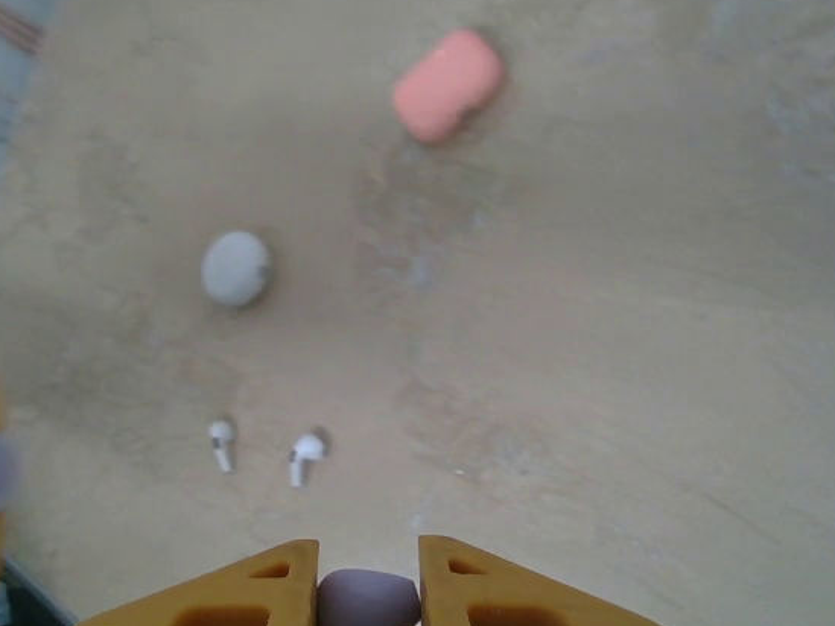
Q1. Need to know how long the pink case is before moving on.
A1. Approximately 2.3 inches

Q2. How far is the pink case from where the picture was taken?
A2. Approximately 12.5 inches

